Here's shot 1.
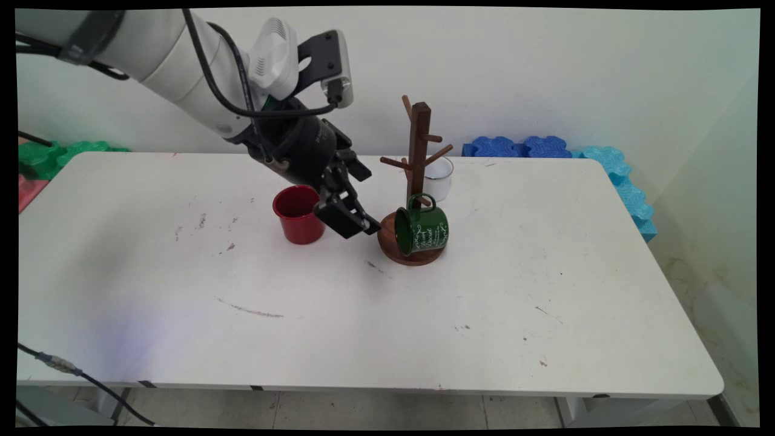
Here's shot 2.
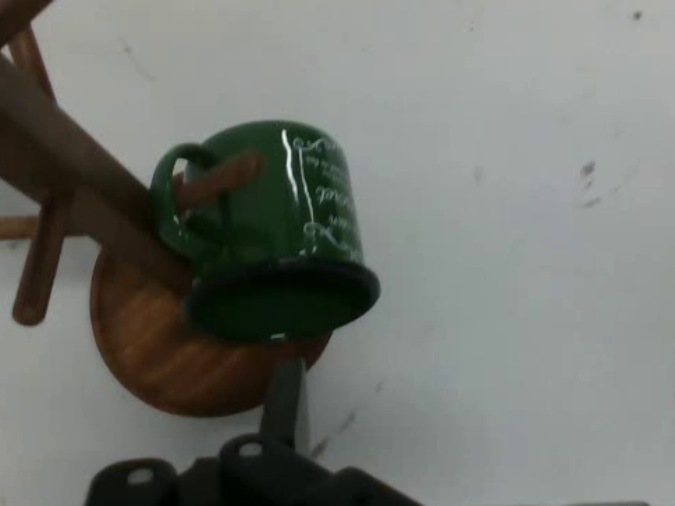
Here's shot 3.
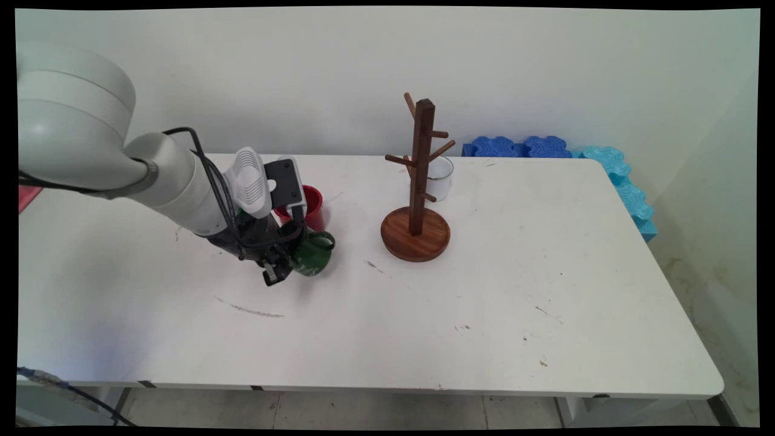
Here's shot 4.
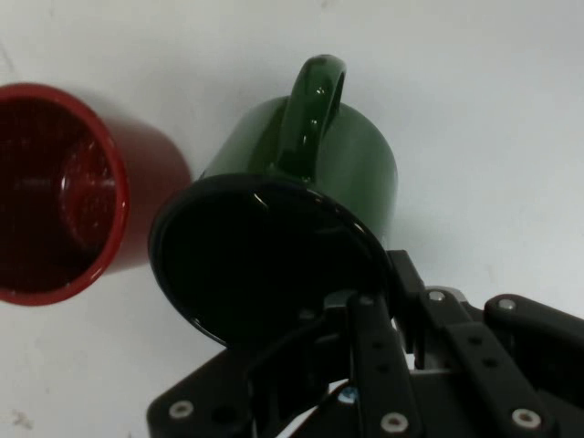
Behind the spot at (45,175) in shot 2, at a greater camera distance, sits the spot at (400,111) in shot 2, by 9 inches.
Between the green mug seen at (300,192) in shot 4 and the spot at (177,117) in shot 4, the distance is 7 inches.
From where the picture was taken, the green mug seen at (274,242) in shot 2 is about 14 inches away.
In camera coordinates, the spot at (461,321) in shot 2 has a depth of 18 inches.
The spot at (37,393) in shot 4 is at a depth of 14 inches.
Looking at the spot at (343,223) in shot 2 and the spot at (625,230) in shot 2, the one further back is the spot at (625,230) in shot 2.
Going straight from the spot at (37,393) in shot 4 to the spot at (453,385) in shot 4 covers 12 inches.
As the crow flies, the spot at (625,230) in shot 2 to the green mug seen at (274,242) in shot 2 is 9 inches.
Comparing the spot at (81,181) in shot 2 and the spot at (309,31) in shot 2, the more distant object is the spot at (309,31) in shot 2.
